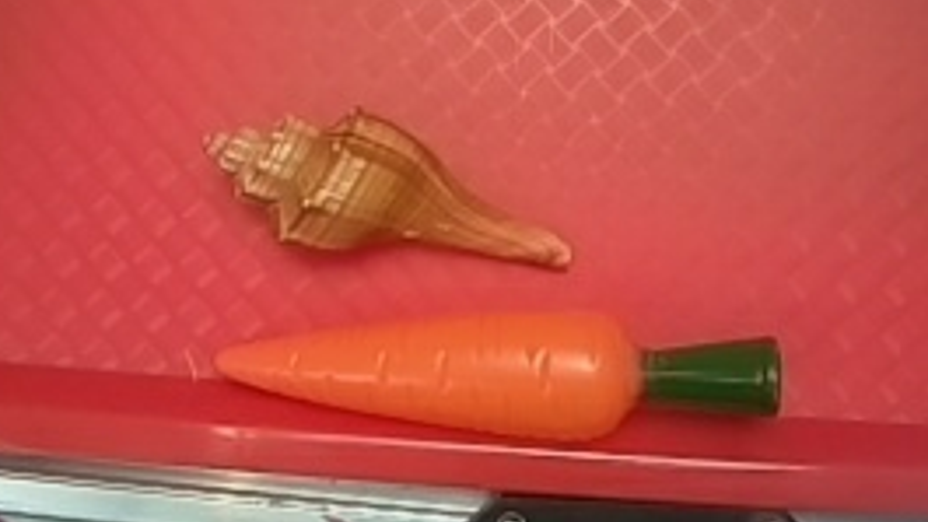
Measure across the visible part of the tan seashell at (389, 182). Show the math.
Actual size ≈ 2.7 cm
Opposite edges: (386, 243), (393, 128)
Apparent size = √((393 − 386)² + (243 − 128)²) = 115 px
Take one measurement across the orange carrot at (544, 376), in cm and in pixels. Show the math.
Actual size ≈ 12.6 cm
Opposite edges: (225, 376), (779, 376)
Apparent size = 779 − 225 = 554 px
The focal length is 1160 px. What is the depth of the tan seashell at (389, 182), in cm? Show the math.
Distance = focal length × actual size ÷ apparent size = 1160 × 2.7 ÷ 115 = 27.2 cm
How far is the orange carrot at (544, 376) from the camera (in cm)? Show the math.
Distance = focal length × actual size ÷ apparent size = 1160 × 12.6 ÷ 554 = 26.4 cm
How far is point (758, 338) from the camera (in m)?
0.27
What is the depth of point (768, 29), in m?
0.28
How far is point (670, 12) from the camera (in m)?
0.28
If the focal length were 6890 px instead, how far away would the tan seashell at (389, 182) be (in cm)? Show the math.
Distance = focal length × actual size ÷ apparent size = 6890 × 2.7 ÷ 115 = 161.8 cm
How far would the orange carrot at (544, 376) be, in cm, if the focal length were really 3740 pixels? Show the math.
Distance = focal length × actual size ÷ apparent size = 3740 × 12.6 ÷ 554 = 85.1 cm
